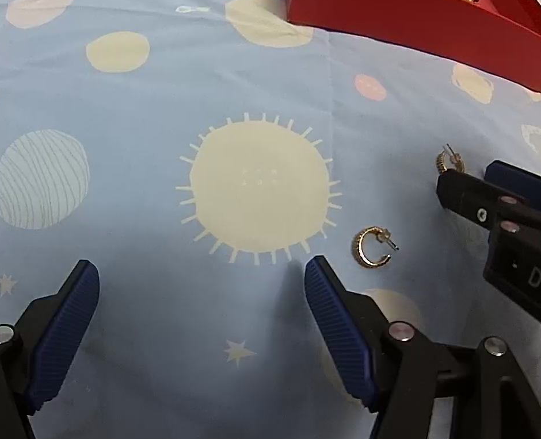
Can you tell how far point (201, 46) is from the camera?
16.8 cm.
Depth order question: does point (461, 59) come after point (305, 226) going away from the camera?
Yes.
depth from camera for point (338, 130)
16.6 cm.
